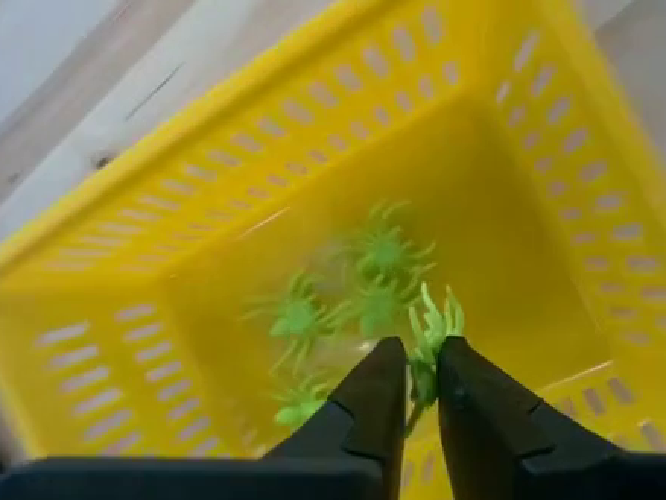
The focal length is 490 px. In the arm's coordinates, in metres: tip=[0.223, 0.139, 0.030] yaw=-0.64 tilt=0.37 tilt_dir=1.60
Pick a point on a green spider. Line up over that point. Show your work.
Green spider: pixel (306, 321)
Where the gripper would land: (444, 333)
Error right in the picture ~ -0.043 m
Error up in the picture ~ 0.002 m
Picture right, in the arm's axes = (cos(yaw), sin(yaw)) = (cos(-0.64), sin(-0.64)) = (0.802, -0.597)
Picture up, in the arm's axes = (-sin(yaw), cos(yaw)) = (0.597, 0.802)
Move = error right * picture right + error up * picture up = -0.043 * (0.802, -0.597) + 0.002 * (0.597, 0.802) = (-0.033, 0.027) m
Goal = tip + move = (0.223, 0.139) + (-0.033, 0.027) = (0.190, 0.166) m
Length of the move = sqrt((-0.033)**2 + 0.027**2) = 0.043 m
Lined up before moving (within 0.02 m)? 0.043 >= 0.02, so no
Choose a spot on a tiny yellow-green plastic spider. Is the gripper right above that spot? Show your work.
Tiny yellow-green plastic spider: pixel (383, 253)
Where the gripper would land: (444, 333)
Error right in the picture ~ -0.017 m
Error up in the picture ~ 0.023 m
Picture right, in the arm's axes = (cos(yaw), sin(yaw)) = (cos(-0.64), sin(-0.64)) = (0.802, -0.597)
Picture up, in the arm's axes = (-sin(yaw), cos(yaw)) = (0.597, 0.802)
Move = error right * picture right + error up * picture up = -0.017 * (0.802, -0.597) + 0.023 * (0.597, 0.802) = (0.000, 0.029) m
Goal = tip + move = (0.223, 0.139) + (0.000, 0.029) = (0.223, 0.168) m
Length of the move = sqrt(0.000**2 + 0.029**2) = 0.029 m
Lined up (within 0.02 m)? 0.029 >= 0.02, so no
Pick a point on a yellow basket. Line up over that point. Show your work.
Yellow basket: pixel (438, 104)
Where the gripper would land: (444, 333)
Error right in the picture ~ -0.001 m
Error up in the picture ~ 0.065 m
Picture right, in the arm's axes = (cos(yaw), sin(yaw)) = (cos(-0.64), sin(-0.64)) = (0.802, -0.597)
Picture up, in the arm's axes = (-sin(yaw), cos(yaw)) = (0.597, 0.802)
Move = error right * picture right + error up * picture up = -0.001 * (0.802, -0.597) + 0.065 * (0.597, 0.802) = (0.038, 0.053) m
Goal = tip + move = (0.223, 0.139) + (0.038, 0.053) = (0.261, 0.192) m
Length of the move = sqrt(0.038**2 + 0.053**2) = 0.065 m
Lined up before moving (within 0.02 m)? 0.065 >= 0.02, so no
